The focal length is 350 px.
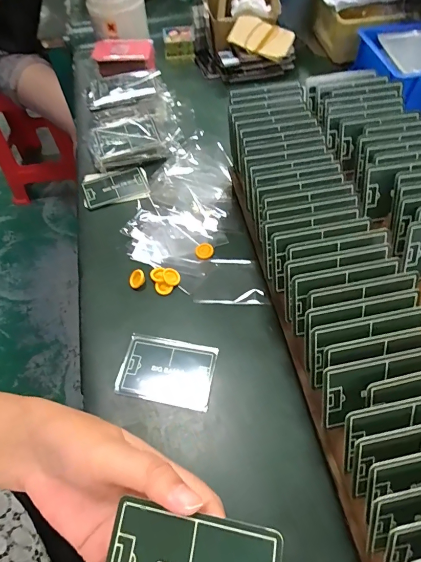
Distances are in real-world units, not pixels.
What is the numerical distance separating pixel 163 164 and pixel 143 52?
0.221 meters

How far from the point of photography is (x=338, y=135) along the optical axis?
0.361m

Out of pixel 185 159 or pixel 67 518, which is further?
pixel 185 159

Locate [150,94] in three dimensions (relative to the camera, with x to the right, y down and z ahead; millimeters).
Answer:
(-88, -268, 511)

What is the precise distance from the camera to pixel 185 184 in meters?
0.458

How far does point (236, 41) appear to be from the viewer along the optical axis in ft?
1.914

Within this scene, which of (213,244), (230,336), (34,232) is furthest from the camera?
(34,232)

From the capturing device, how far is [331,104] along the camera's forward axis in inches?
14.60

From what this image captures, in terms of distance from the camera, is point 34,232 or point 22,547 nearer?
point 22,547

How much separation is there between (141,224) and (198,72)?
35.5 cm

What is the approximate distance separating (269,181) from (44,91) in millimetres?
1072

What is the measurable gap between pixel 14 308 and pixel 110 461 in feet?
4.117

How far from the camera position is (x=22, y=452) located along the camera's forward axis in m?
0.218

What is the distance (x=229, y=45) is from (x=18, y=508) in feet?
2.372

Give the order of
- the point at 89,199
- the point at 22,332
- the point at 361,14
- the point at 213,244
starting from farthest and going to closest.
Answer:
1. the point at 22,332
2. the point at 361,14
3. the point at 89,199
4. the point at 213,244

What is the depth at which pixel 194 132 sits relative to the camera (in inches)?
20.52

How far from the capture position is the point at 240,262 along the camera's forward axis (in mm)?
396

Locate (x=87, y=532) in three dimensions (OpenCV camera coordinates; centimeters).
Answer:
(-7.5, 15.4, 20.5)

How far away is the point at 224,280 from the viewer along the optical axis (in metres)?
0.383

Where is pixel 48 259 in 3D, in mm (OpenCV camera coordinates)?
(-613, -79, 1305)

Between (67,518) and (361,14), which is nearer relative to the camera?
(67,518)

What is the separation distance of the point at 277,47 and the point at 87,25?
382mm

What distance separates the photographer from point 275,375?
0.332 m
